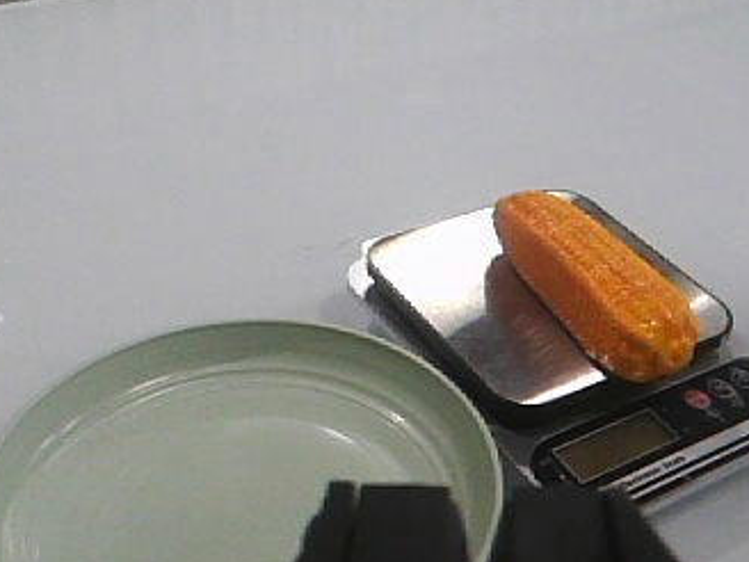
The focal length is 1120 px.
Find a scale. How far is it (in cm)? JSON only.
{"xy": [654, 439], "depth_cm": 47.4}
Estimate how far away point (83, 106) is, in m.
0.732
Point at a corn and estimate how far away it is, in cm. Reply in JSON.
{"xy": [629, 318], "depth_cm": 45.9}
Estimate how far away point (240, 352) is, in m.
0.510
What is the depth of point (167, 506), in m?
0.445
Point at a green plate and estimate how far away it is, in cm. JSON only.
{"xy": [147, 501], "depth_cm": 44.5}
